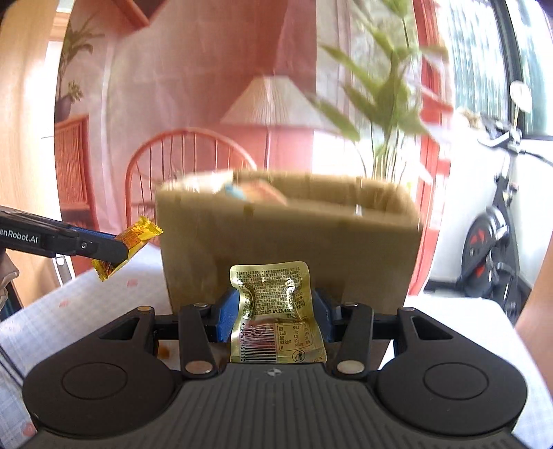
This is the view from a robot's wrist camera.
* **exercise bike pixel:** 494,225
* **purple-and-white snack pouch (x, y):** no purple-and-white snack pouch visible
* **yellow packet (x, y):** 134,242
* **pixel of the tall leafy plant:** 380,103
